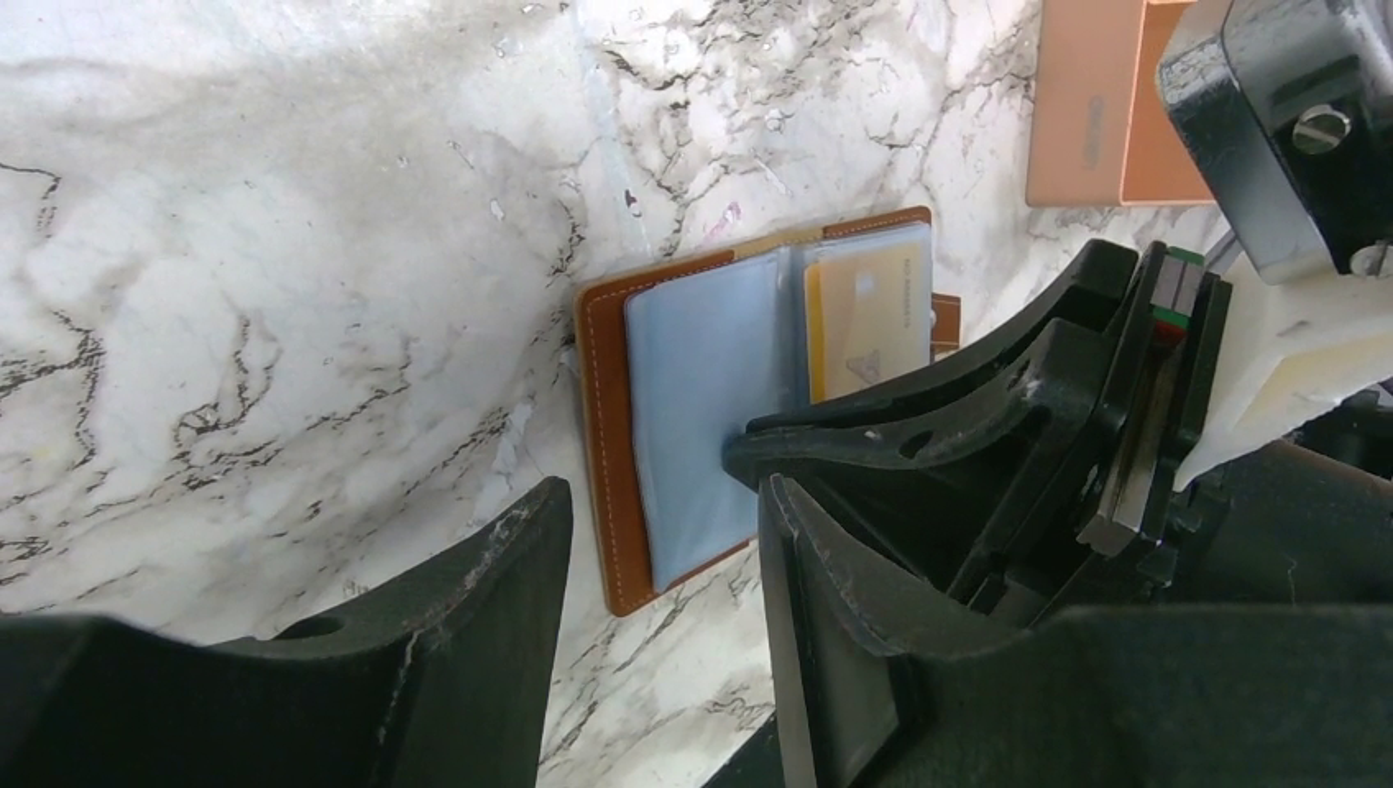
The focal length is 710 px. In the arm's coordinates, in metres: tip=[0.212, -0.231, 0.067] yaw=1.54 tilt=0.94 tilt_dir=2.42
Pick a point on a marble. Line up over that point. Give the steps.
Marble: at (321, 189)
Spot straight below the gripper: (537, 442)
Offset right in the image ~ -0.048 m
Offset up in the image ~ 0.062 m
Image right, in the arm's axes = (cos(yaw), sin(yaw)) = (cos(1.54), sin(1.54)) = (0.031, 1.000)
Image up, in the arm's axes = (-sin(yaw), cos(yaw)) = (-1.000, 0.031)
Move = offset right * image right + offset up * image up = -0.048 * (0.031, 1.000) + 0.062 * (-1.000, 0.031) = (-0.063, -0.046) m
Goal = tip + move = (0.212, -0.231) + (-0.063, -0.046) = (0.149, -0.277) m
Distance to move = sqrt((-0.063)**2 + (-0.046)**2) = 0.078 m
Lined up to begin with (within 0.02 m)? 0.078 >= 0.02, so no
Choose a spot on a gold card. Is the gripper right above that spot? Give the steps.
Gold card: at (868, 304)
Spot straight below the gripper: (537, 442)
Offset right in the image ~ 0.120 m
Offset up in the image ~ 0.032 m
Image right, in the arm's axes = (cos(yaw), sin(yaw)) = (cos(1.54), sin(1.54)) = (0.031, 1.000)
Image up, in the arm's axes = (-sin(yaw), cos(yaw)) = (-1.000, 0.031)
Move = offset right * image right + offset up * image up = 0.120 * (0.031, 1.000) + 0.032 * (-1.000, 0.031) = (-0.028, 0.121) m
Goal = tip + move = (0.212, -0.231) + (-0.028, 0.121) = (0.184, -0.110) m
Distance to move = sqrt((-0.028)**2 + 0.121**2) = 0.124 m
Lined up (within 0.02 m)? 0.124 >= 0.02, so no
